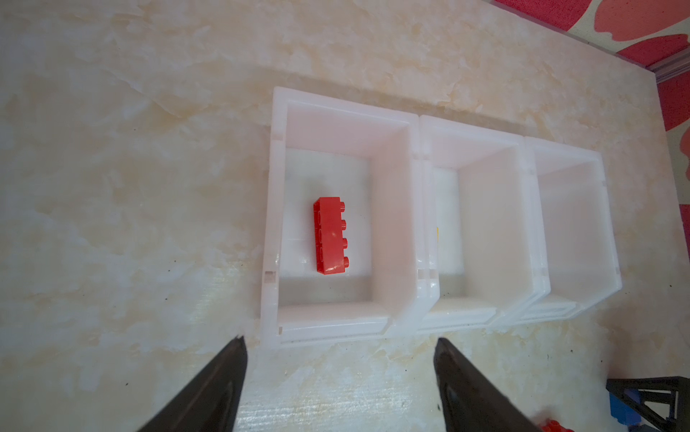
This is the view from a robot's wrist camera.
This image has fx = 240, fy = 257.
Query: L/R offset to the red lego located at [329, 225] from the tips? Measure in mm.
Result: 8 millimetres to the left
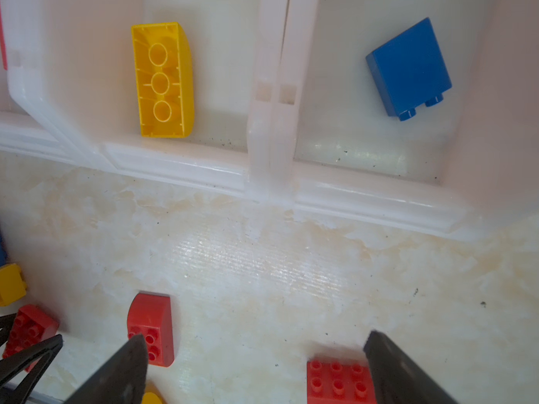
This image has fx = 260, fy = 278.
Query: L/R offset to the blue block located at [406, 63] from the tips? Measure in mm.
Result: 87 millimetres to the right
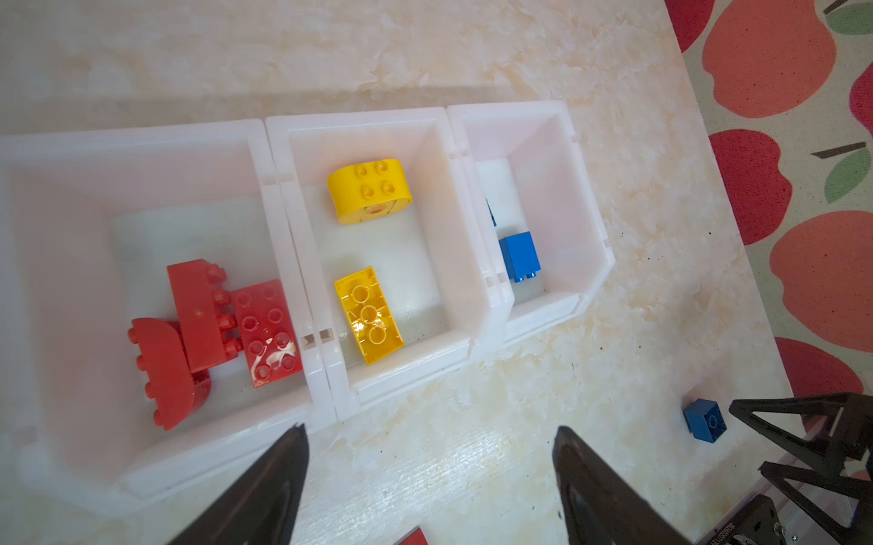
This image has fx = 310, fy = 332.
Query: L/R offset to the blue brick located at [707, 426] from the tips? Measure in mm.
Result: 319 millimetres to the right
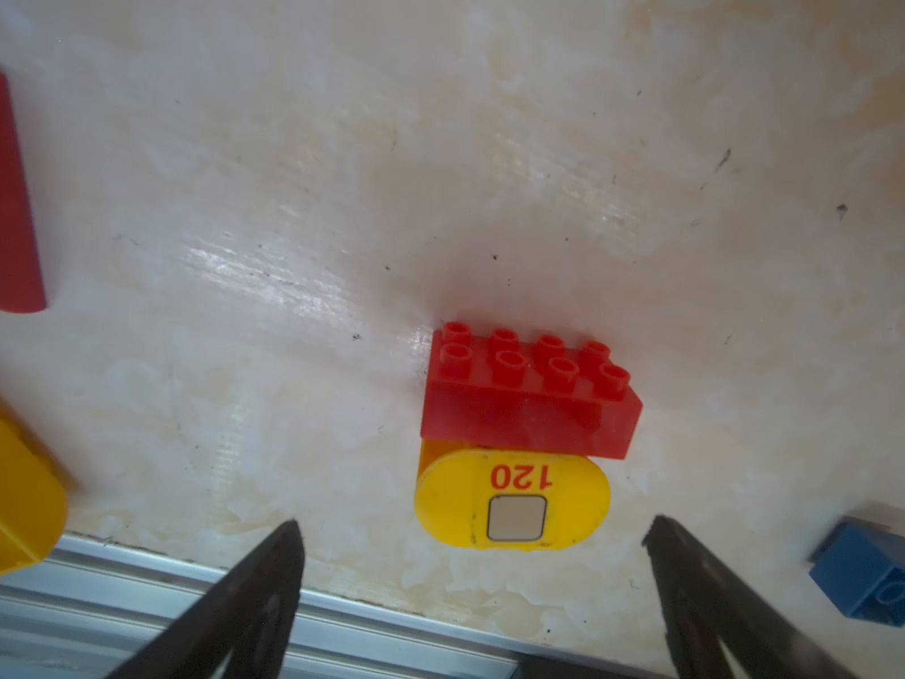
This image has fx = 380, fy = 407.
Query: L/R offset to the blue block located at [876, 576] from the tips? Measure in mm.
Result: 168 millimetres to the right
